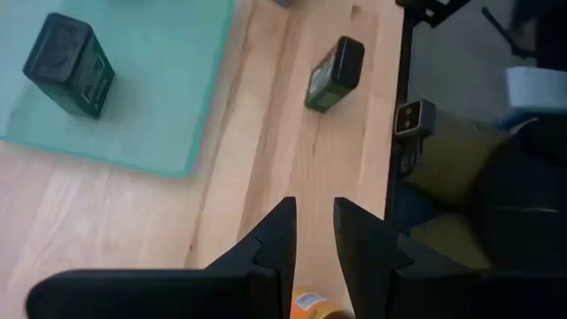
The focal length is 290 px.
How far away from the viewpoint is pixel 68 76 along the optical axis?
0.217 m

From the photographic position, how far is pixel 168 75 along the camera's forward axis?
1.062 ft

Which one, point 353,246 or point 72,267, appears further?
point 72,267

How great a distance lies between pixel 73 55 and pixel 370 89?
0.345m

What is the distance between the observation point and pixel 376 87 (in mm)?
414

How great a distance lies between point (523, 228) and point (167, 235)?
65.1cm

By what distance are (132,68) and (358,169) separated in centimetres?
29.5

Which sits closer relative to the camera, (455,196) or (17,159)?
(17,159)

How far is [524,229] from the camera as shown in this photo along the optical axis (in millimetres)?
560

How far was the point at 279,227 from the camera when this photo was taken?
0.257 feet

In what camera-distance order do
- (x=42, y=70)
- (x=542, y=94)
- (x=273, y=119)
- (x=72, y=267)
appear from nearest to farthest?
(x=42, y=70), (x=72, y=267), (x=273, y=119), (x=542, y=94)

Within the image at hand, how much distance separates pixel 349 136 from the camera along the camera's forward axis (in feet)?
1.262

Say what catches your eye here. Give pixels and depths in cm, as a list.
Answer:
- dark block (335, 61): 30.7 cm

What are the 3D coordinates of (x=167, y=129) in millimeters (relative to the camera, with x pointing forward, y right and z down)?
(313, -129, -35)

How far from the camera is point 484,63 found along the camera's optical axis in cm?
152.9

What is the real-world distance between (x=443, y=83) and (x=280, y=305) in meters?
1.613

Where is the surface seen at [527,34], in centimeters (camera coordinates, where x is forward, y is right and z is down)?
(166.1, 141.3, -74.9)

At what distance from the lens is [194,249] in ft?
0.985
